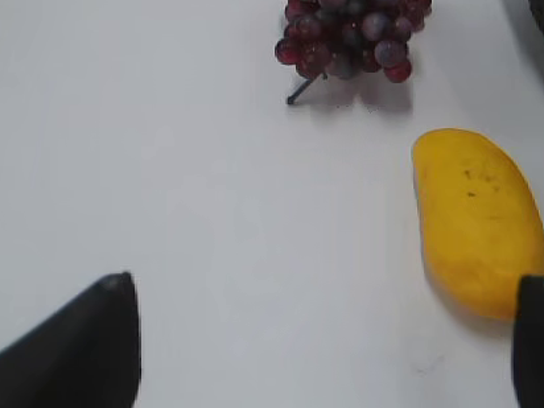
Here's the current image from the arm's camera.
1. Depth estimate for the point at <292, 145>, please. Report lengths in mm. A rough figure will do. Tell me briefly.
426 mm.
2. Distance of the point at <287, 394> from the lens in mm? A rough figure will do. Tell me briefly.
Looks like 339 mm.
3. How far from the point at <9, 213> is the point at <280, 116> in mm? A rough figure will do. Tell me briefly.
About 179 mm.
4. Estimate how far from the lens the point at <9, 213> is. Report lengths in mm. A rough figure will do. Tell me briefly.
410 mm.
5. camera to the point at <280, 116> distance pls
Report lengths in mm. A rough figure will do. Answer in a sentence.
I'd say 439 mm.
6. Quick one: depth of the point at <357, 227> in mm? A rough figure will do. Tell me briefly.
Somewhere near 389 mm.
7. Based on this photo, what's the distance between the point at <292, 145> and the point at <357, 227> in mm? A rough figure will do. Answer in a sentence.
I get 74 mm.
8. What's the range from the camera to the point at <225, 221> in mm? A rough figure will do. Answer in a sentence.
It's 397 mm away.
